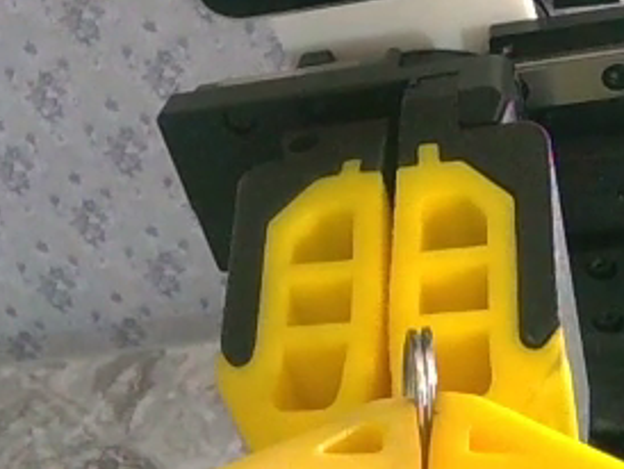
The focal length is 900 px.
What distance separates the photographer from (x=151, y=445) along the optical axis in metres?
0.710

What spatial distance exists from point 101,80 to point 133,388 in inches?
10.66

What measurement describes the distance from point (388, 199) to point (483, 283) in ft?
0.076

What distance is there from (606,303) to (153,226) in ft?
2.381

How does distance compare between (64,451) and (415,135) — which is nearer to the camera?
(415,135)

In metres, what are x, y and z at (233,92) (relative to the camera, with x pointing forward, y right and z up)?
(0.174, -0.015, 0.028)

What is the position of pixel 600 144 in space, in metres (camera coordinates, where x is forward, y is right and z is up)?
(0.171, 0.057, 0.017)

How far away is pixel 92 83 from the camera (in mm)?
822

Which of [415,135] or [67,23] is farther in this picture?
[67,23]

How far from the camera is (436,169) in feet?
0.479

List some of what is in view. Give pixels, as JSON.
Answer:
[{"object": "pinched ring", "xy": [420, 390]}]

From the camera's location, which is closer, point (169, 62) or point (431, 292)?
point (431, 292)

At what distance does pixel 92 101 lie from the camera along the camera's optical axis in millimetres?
830

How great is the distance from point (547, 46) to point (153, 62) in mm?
670

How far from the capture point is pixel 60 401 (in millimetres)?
800

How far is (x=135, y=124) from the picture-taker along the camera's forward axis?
2.731 ft

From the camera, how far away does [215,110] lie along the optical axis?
0.563 feet

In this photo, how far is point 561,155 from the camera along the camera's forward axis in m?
0.172
